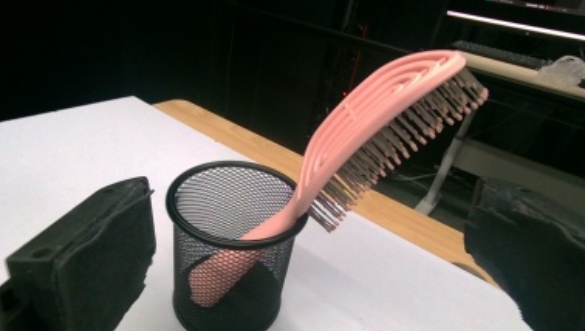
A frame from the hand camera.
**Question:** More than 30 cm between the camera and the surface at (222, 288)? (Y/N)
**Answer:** N

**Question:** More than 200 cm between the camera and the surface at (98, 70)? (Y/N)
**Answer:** N

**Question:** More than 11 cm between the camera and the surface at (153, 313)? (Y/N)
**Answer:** Y

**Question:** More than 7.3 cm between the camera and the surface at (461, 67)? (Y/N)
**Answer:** Y

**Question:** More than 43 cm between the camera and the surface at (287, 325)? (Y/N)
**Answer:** N

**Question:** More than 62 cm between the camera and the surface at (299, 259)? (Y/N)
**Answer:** N

